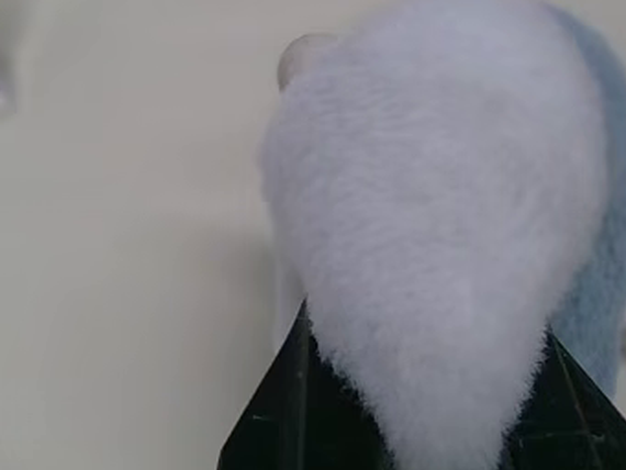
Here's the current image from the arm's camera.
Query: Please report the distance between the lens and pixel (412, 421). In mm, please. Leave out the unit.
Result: 62
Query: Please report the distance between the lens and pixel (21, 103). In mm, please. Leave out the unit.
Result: 244
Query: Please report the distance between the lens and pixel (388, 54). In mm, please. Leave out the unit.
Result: 74
